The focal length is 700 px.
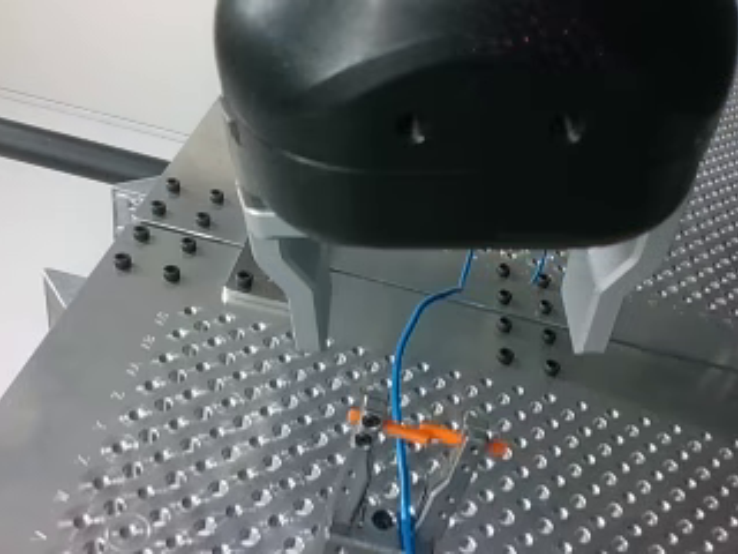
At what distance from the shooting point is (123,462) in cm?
32.9

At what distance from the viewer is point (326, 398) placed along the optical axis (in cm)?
38.2

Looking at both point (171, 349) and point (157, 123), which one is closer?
point (171, 349)

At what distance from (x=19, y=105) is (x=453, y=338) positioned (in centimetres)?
171.7

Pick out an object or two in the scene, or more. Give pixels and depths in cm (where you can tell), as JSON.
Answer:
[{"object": "dark clip", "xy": [386, 522], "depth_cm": 19.3}, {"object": "cable", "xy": [397, 372]}]

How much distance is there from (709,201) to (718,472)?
348 millimetres

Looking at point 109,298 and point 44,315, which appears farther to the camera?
point 44,315

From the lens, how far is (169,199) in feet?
1.605

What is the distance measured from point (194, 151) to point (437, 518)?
0.423m

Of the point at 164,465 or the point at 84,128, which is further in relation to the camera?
the point at 84,128

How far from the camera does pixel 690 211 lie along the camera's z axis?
643 millimetres

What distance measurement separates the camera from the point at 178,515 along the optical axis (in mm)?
314

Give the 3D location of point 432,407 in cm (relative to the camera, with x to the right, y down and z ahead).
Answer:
(3.6, 7.4, 39.5)

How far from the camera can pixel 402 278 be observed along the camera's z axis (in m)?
0.478

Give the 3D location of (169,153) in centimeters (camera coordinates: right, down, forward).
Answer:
(-49.1, -30.3, 176.6)

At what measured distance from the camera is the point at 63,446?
1.079 feet

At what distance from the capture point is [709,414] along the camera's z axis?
1.429 feet

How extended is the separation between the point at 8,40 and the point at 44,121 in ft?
0.658
